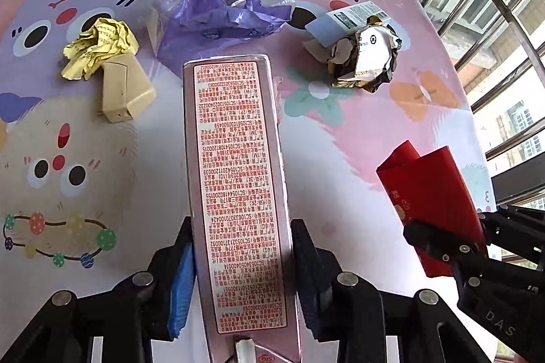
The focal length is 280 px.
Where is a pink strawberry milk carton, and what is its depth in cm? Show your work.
Position in the image: (235, 184)
Edge pixels: (192, 219), (288, 210)
Apparent span = √((288 - 192)² + (219 - 210)²) = 96 px
True span ≈ 3.9 cm
Depth = focal length · true span / apparent span = 280 · 3.9 / 96 = 11.4 cm
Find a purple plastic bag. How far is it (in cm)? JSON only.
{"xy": [217, 19], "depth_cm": 20.9}
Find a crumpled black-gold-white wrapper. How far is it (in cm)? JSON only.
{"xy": [364, 58], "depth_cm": 20.1}
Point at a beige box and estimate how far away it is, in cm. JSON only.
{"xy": [123, 89], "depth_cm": 21.4}
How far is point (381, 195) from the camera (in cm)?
21.7
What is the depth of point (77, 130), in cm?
22.6
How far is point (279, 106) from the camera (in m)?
0.243
